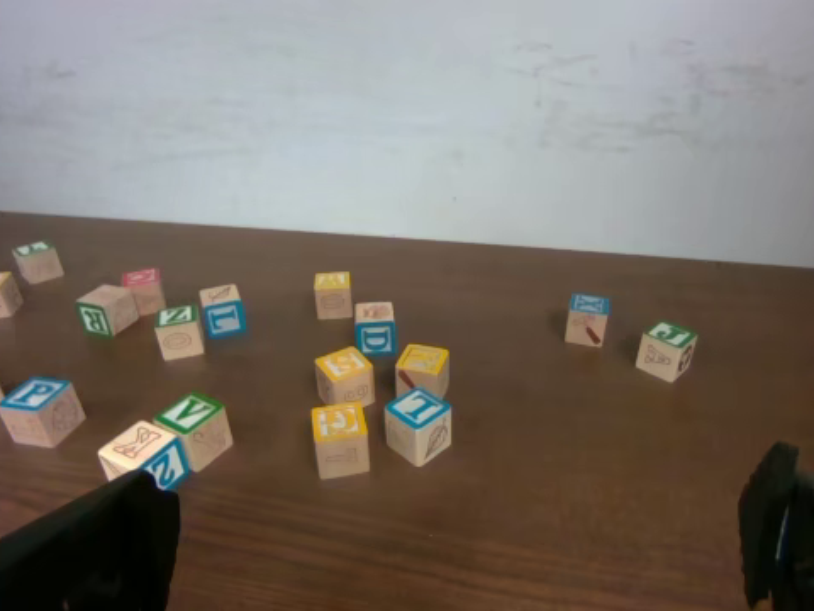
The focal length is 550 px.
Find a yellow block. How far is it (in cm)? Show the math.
Position in the image: (336, 418)
Endpoints: (312, 426), (364, 417)
Apparent size = sqrt((364 - 312)**2 + (426 - 417)**2) = 53 px
Actual size ~ 3.1 cm
Distance from the camera = focal length * actual size / apparent size = 550 * 3.1 / 53 = 32.2 cm
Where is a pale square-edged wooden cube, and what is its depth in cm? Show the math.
Position in the image: (195, 418)
Endpoints: (179, 402), (221, 453)
Apparent size = sqrt((221 - 179)**2 + (453 - 402)**2) = 66 px
Actual size ~ 4.0 cm
Distance from the camera = focal length * actual size / apparent size = 550 * 4.0 / 66 = 33.3 cm
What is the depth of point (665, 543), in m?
0.288
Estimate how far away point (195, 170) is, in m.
0.648
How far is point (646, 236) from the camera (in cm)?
59.5
